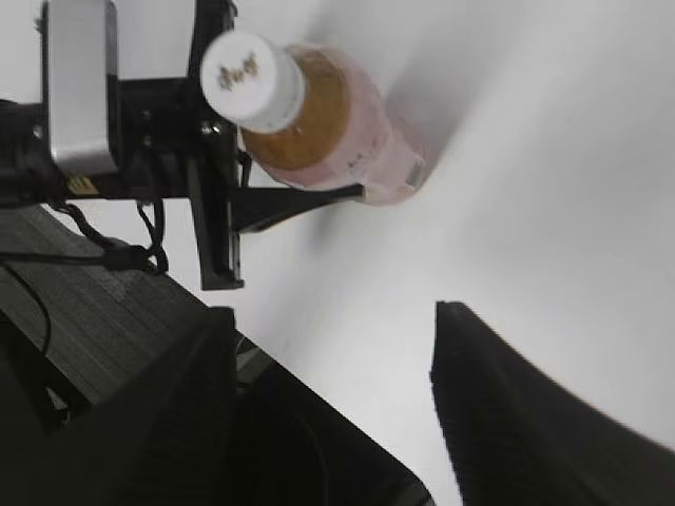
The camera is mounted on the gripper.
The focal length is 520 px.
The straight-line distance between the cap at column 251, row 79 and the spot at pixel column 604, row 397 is 0.282 m.
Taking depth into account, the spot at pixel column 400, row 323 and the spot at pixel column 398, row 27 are 0.226 m apart.
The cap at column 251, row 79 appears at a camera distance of 0.177 m.
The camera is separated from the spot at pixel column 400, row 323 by 0.371 m.
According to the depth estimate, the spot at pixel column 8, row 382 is 0.474 m from the camera.
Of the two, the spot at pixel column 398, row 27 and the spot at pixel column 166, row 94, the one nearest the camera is the spot at pixel column 166, row 94.
